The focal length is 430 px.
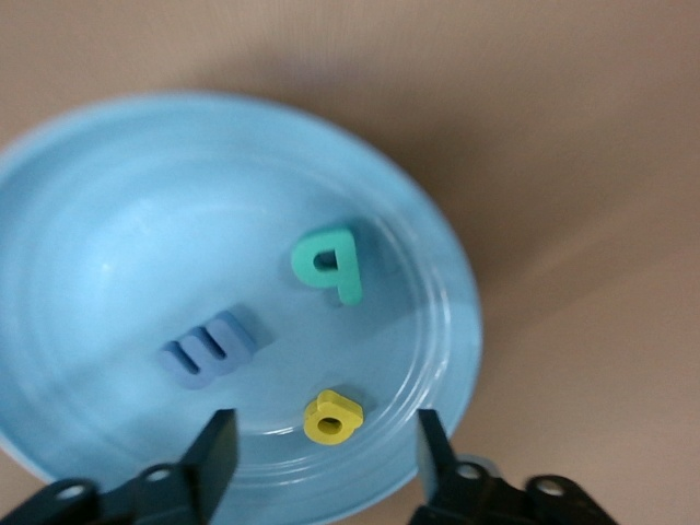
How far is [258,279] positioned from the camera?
169mm

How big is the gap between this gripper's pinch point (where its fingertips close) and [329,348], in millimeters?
33

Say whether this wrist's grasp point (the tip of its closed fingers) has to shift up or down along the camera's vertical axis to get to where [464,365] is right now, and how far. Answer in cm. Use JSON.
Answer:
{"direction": "up", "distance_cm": 2.2}

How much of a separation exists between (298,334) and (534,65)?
0.447 ft

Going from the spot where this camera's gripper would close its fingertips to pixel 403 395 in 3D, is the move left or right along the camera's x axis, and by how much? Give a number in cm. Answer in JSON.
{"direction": "right", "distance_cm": 3.3}

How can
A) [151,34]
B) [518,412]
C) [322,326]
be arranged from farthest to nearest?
1. [518,412]
2. [322,326]
3. [151,34]

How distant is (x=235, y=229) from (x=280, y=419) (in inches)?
3.68

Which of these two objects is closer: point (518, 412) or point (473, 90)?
point (473, 90)

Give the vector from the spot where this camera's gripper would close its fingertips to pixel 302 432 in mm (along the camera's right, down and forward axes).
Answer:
(-14, 16, 36)

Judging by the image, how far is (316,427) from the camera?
19.4cm

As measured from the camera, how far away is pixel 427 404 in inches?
7.31

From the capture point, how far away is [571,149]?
0.527 ft

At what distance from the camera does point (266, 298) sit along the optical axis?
0.173 m

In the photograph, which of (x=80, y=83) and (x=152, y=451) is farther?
(x=152, y=451)

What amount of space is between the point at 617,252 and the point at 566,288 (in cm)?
2.6

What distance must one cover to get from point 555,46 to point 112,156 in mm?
156

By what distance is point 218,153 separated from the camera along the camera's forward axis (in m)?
0.145

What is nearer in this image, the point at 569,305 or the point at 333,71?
the point at 333,71

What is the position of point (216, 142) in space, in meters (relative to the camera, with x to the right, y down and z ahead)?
(-0.046, -0.042, 0.142)

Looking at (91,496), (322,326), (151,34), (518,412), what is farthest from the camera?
(518,412)

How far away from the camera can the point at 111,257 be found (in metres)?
0.162

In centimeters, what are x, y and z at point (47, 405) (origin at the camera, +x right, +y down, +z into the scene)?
(-12.8, 5.8, 17.6)

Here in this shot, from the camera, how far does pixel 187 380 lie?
180 mm

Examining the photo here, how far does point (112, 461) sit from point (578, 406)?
0.225 metres

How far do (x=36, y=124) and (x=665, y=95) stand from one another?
226 mm

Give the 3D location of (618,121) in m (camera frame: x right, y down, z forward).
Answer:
(0.100, -0.055, 0.158)

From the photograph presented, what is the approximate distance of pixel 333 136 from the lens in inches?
5.09
